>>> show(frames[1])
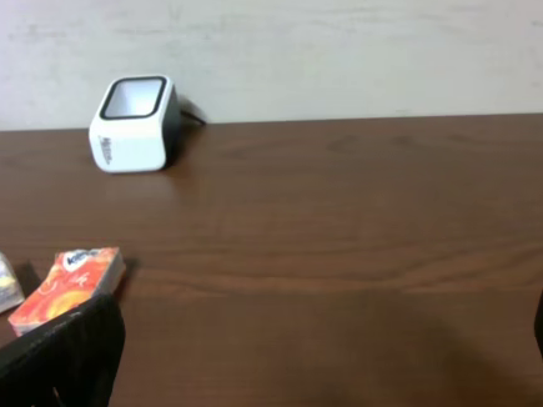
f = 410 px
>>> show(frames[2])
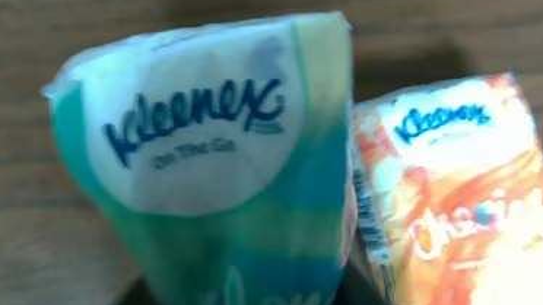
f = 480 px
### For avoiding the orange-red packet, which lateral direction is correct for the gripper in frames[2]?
Left.

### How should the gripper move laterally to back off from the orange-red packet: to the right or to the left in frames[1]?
Right.

